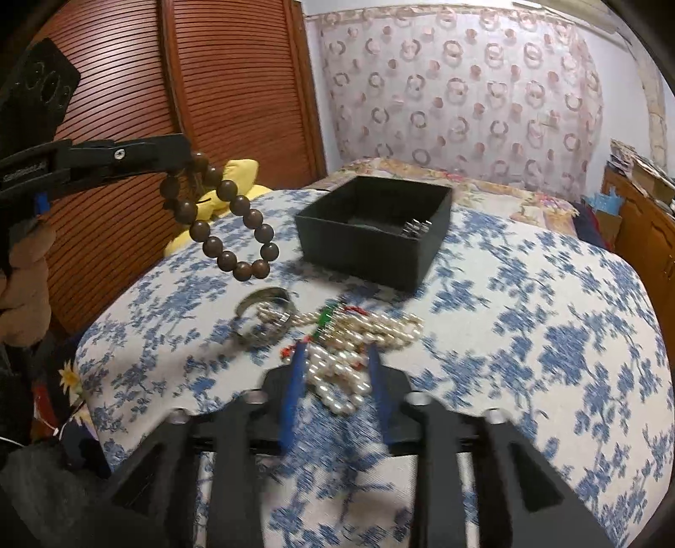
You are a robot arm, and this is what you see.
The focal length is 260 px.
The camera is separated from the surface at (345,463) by 125mm.
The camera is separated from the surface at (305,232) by 252mm.
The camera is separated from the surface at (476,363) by 160mm.
